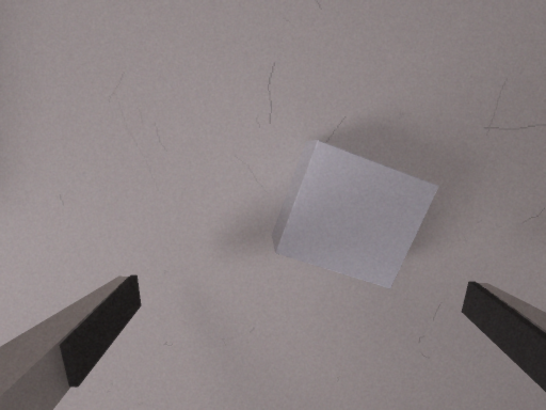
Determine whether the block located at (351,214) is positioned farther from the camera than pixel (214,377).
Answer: No
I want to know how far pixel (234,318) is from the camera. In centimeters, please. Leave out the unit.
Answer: 11.4
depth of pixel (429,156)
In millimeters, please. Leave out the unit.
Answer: 105
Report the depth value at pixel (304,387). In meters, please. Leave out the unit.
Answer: 0.125
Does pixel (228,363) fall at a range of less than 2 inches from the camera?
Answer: No
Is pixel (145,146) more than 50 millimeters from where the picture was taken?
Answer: Yes
